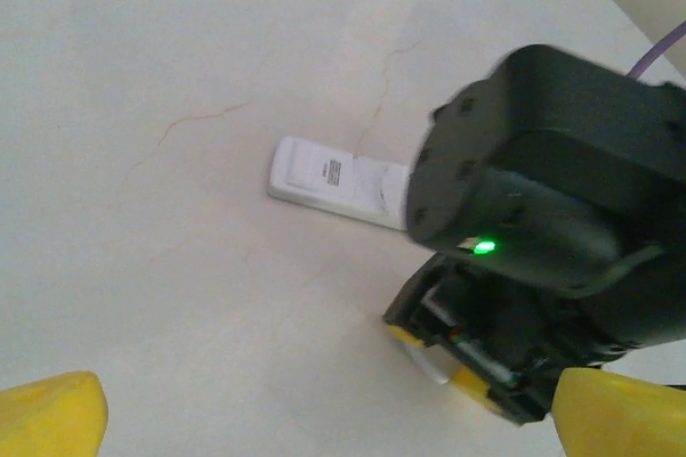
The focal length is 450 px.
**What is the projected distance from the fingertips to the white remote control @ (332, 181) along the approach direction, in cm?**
25.6 centimetres

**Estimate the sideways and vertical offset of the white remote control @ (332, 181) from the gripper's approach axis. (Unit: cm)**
right 0.5 centimetres / down 4.7 centimetres

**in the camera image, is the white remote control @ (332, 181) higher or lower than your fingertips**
higher

